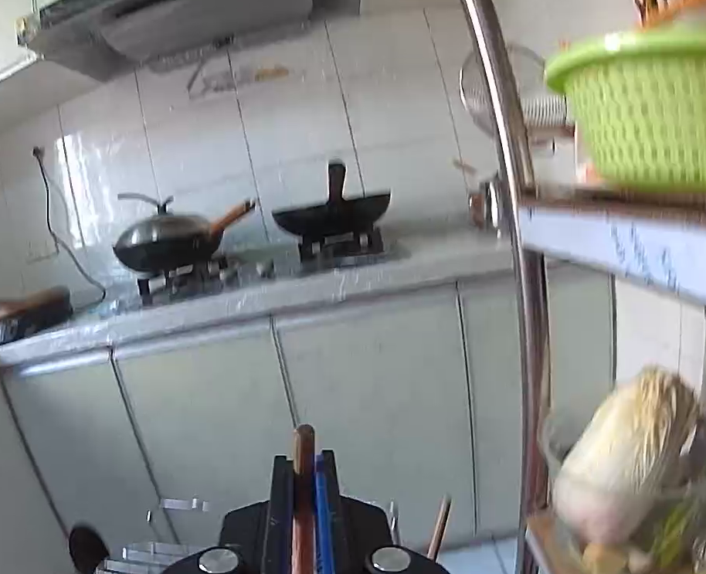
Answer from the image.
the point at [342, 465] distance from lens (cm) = 104.0
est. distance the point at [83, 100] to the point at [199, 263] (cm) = 82.6
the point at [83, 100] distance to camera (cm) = 141.0
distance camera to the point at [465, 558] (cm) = 108.3
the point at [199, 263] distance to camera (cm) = 125.6
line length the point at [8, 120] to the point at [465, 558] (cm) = 207.1
